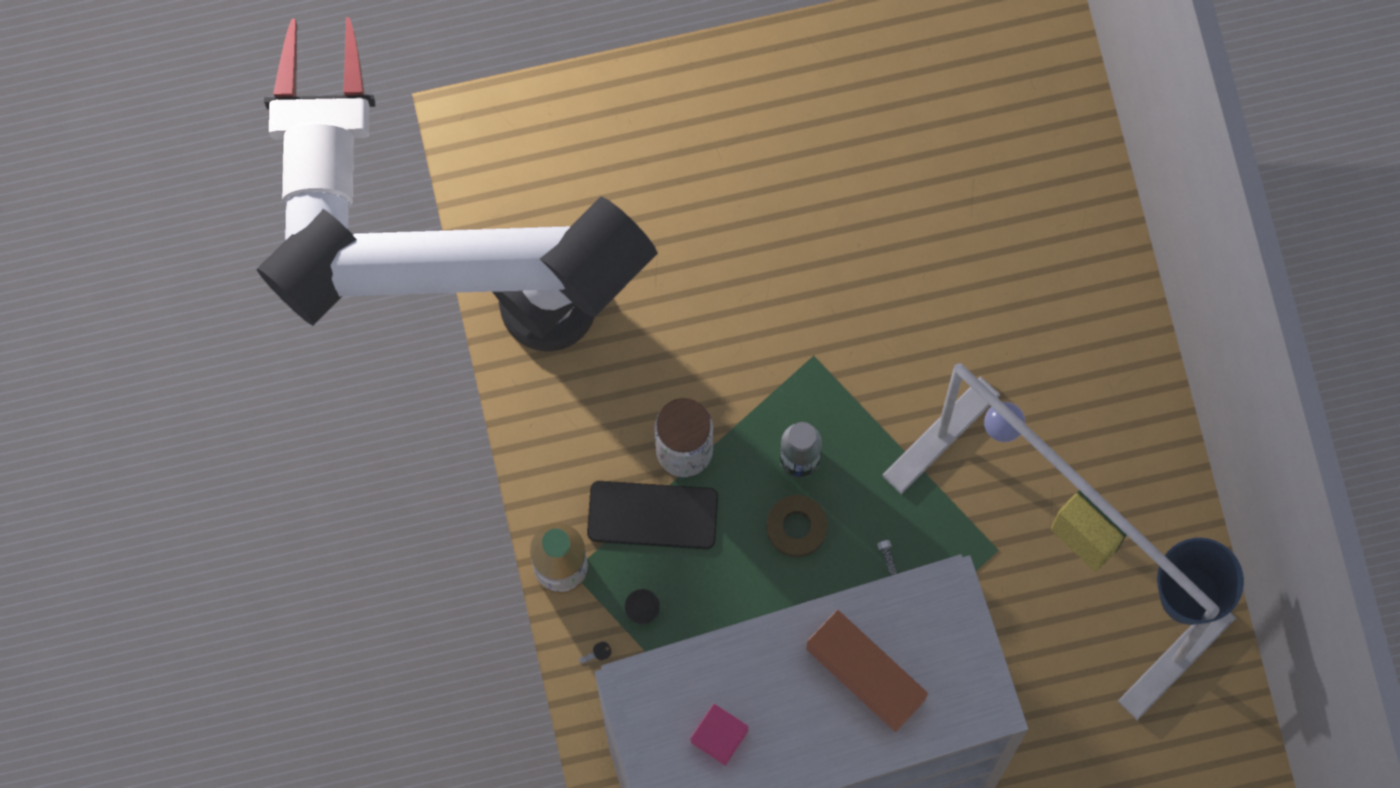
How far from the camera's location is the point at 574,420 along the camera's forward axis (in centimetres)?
440.3

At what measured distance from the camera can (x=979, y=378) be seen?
14.434 ft

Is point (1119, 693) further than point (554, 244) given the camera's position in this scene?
Yes

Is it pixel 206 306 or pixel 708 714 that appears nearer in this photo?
pixel 708 714

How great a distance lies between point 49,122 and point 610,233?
1737 millimetres

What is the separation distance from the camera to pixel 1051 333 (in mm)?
4424

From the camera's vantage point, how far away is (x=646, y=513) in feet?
14.33

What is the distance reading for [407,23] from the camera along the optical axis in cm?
547.8

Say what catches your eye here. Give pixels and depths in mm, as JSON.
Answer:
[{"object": "ball", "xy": [1002, 425], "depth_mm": 4079}]

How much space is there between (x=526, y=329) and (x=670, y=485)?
239 mm

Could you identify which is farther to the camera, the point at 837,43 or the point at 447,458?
the point at 447,458

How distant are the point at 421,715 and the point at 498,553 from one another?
244 millimetres

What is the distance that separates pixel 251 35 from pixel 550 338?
1261 millimetres

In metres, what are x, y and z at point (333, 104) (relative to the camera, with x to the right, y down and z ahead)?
(-0.383, -0.303, 4.076)

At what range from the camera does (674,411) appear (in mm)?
4262

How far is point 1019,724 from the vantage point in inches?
147.17

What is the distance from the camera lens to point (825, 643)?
3.70 m

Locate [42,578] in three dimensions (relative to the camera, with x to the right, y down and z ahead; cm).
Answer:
(-89.5, 25.1, 530.3)
